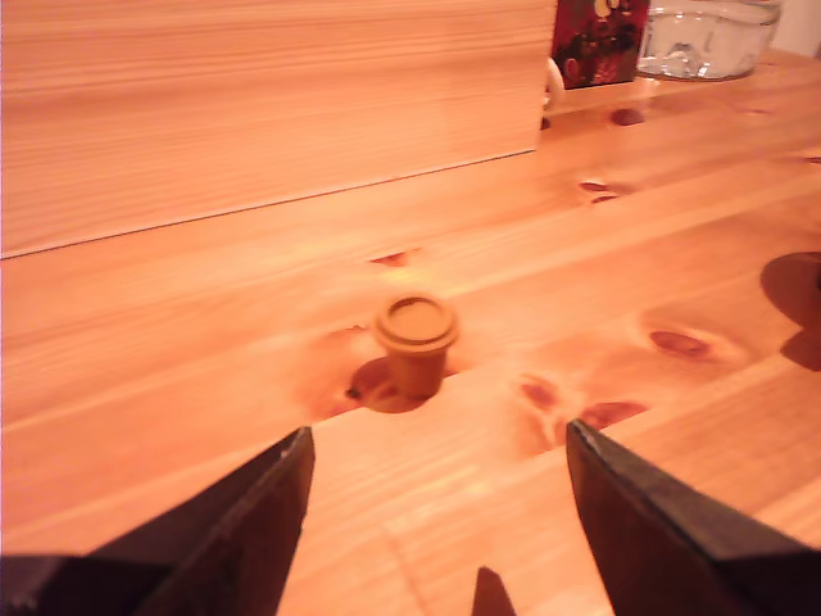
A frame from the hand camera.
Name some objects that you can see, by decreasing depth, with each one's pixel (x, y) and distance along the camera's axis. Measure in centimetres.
clear glass bowl: [683, 39], 50.9 cm
dark red box: [595, 41], 48.3 cm
wooden box: [121, 116], 26.8 cm
small brown cup: [417, 331], 19.4 cm

